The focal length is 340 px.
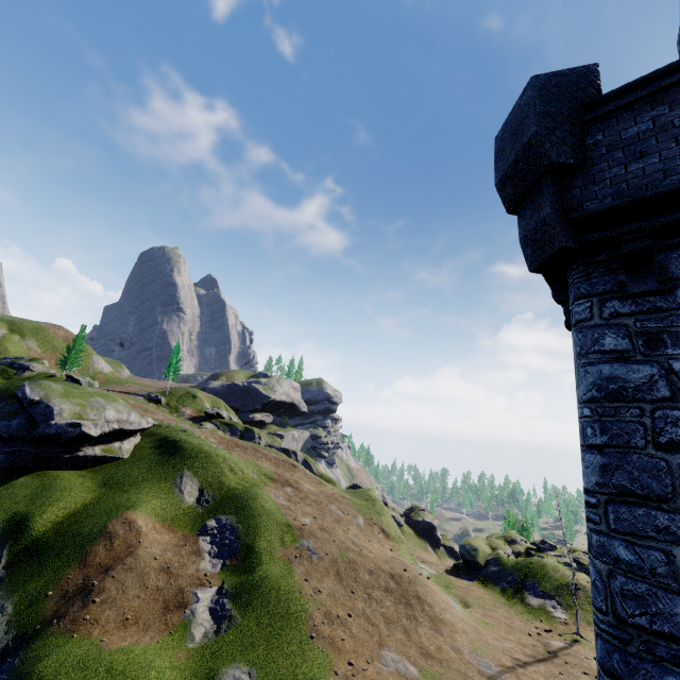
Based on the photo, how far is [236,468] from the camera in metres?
35.4

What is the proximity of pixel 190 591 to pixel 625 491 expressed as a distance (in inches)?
988

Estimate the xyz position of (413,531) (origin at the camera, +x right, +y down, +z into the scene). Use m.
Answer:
(11.35, 29.47, 52.25)

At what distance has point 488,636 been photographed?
21656mm

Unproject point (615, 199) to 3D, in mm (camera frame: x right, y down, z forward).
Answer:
(4026, -2056, 4965)

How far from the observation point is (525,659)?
19562 millimetres

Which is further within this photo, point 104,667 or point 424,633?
point 424,633

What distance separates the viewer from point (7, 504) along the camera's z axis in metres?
24.6

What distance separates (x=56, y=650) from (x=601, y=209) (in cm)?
2620

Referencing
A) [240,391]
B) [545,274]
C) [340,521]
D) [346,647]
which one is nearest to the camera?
[545,274]

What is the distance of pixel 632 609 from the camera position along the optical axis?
13.4 feet

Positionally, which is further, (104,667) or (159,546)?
(159,546)

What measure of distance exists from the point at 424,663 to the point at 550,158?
75.5 feet

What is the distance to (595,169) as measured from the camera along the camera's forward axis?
5.26 metres

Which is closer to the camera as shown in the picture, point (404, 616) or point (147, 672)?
point (147, 672)

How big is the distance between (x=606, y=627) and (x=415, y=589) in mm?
22918

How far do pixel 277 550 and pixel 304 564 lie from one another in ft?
7.66

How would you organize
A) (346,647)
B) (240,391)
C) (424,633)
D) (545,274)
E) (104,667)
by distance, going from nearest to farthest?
(545,274) → (104,667) → (346,647) → (424,633) → (240,391)

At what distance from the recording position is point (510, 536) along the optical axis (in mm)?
44438

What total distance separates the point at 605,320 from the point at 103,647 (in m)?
24.1

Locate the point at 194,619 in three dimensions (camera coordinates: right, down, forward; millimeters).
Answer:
(-8145, 15723, 19094)

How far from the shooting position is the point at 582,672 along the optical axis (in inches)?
737

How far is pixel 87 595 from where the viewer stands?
63.7 feet
